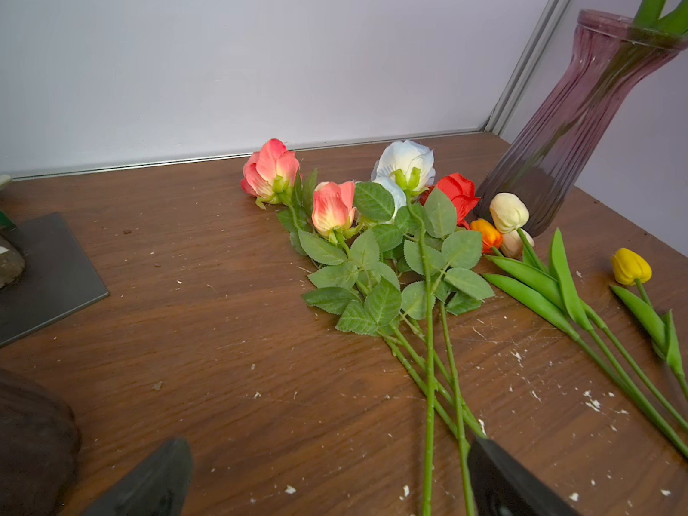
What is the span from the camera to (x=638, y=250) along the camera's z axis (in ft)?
1.579

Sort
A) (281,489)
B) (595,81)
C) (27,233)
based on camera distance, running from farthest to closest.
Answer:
1. (595,81)
2. (27,233)
3. (281,489)

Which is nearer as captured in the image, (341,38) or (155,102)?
(155,102)

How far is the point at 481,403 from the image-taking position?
0.830 feet

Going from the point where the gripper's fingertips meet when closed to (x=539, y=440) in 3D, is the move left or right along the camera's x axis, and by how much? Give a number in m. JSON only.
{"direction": "right", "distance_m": 0.167}

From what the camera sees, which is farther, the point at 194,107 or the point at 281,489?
the point at 194,107

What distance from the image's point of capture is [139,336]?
234mm

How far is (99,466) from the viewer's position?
169 millimetres

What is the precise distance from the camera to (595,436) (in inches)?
9.96

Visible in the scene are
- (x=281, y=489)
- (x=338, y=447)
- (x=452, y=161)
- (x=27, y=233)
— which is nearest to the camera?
(x=281, y=489)

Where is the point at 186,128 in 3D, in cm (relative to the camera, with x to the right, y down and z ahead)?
(-23.6, -17.9, 43.1)

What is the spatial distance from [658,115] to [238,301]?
0.705 m

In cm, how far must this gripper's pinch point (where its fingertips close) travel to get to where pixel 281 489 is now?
13.1

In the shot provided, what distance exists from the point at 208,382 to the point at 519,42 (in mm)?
794

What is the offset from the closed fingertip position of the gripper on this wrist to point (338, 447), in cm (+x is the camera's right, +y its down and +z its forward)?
(0.1, 7.5, 11.5)

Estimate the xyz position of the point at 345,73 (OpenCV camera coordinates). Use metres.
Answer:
(0.000, -0.282, 0.501)

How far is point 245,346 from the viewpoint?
9.66 inches

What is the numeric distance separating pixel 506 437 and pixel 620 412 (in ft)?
0.422

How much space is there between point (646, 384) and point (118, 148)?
67.7 centimetres

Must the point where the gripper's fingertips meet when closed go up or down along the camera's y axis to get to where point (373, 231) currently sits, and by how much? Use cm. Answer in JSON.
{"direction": "up", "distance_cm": 8.3}

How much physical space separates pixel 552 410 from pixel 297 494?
0.231 metres

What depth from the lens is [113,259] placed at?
0.283m

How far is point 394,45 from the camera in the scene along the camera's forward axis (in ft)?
1.691

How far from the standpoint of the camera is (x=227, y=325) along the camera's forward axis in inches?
10.08

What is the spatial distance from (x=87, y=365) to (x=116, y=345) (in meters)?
0.022

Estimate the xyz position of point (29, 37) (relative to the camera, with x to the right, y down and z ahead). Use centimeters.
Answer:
(-34.0, -22.2, 30.8)

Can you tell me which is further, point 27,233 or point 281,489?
point 27,233
